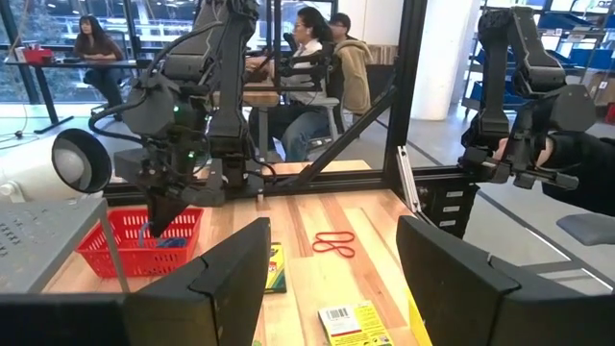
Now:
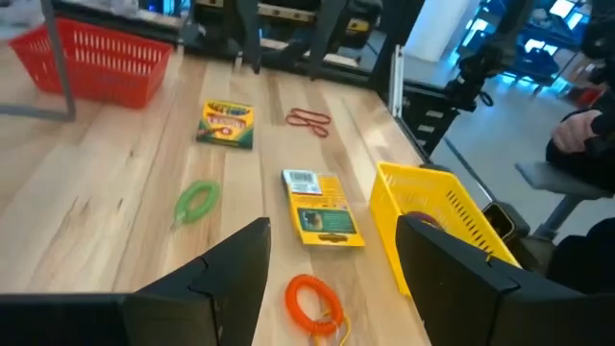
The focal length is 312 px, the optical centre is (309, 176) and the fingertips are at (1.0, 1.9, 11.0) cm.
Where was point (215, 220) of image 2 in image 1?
out of view
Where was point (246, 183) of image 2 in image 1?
[287, 333]
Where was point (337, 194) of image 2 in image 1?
[376, 325]
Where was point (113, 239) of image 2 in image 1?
out of view
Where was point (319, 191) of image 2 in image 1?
[357, 327]
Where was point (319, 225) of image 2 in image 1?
out of view
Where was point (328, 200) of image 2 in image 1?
[368, 335]
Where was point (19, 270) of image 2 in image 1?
out of view
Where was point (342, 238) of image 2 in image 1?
out of view
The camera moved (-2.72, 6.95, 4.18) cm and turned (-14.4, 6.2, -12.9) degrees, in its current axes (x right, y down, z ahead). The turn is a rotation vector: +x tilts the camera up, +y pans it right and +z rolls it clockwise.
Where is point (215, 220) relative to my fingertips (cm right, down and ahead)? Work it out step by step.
Match in image 1: out of view, so can't triangulate
Estimated depth ≈ 31.0 cm
Right of the camera = (x - centre x) × depth / focal length = (215 - 309) × 31.0 / 312 = -9.3 cm
Down from the camera = (y - centre y) × depth / focal length = (220 - 176) × 31.0 / 312 = 4.4 cm
Offset = (right, down, depth) - fingertips = (-9.3, 4.4, 31.0) - (1.0, 1.9, 11.0) = (-10.3, 2.5, 20.0) cm
Between the fingers? no
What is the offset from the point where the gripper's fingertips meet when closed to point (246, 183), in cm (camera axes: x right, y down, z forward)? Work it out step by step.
Match in image 1: (287, 333)
Lens distortion: small
With the camera's turn undone = (287, 333) rotated by (14.4, -6.2, 12.9) degrees = (232, 235)
Shift in y = 235 - 183 = 52 px
Pixels from centre = 235 - 176 = 59 px
Depth = (focal length × move down - pixels from centre × move ahead) / shift = (312 × 6.95 - 59 × 4.18) / 52 = (2168.4 - 246.62) / 52 = 1921.78 / 52 = 37.0 cm
Right of the camera = (x - centre x) × depth / focal length = (246 - 309) × 37.0 / 312 = -7.5 cm
Down from the camera = (y - centre y) × depth / focal length = (183 - 176) × 37.0 / 312 = 0.8 cm
Offset = (right, down, depth) - fingertips = (-7.5, 0.8, 37.0) - (1.0, 1.9, 11.0) = (-8.5, -1.1, 26.0) cm
Between the fingers? no
